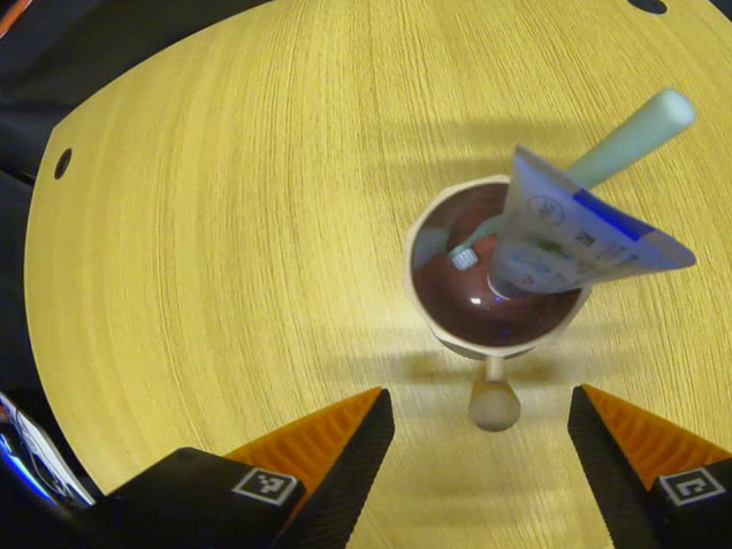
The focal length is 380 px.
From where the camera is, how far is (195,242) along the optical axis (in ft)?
1.015

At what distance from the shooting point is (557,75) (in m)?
0.244

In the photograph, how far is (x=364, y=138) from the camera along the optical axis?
27.9 centimetres

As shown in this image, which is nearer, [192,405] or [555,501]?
[555,501]

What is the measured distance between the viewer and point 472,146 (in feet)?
0.838

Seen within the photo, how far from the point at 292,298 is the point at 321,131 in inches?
6.06

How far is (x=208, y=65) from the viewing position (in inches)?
13.25

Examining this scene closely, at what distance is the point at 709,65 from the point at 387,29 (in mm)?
356

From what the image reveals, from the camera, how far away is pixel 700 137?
202 mm

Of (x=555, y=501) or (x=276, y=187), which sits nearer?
(x=555, y=501)

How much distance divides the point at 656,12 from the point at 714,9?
0.131m

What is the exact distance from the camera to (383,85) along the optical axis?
0.281 meters

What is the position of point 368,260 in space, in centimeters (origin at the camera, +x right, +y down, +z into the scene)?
(0.2, -1.1, 26.5)

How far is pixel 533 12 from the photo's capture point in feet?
0.834

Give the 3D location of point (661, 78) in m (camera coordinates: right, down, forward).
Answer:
(0.262, -0.216, 0.216)

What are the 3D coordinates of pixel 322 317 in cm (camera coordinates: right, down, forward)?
(-3.3, 3.5, 26.9)

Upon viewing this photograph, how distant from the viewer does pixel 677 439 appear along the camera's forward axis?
72 millimetres

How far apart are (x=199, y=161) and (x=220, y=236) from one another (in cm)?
9.4

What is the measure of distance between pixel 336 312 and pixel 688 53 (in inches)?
18.18

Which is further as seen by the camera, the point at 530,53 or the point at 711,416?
the point at 530,53

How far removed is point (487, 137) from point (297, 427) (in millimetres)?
253
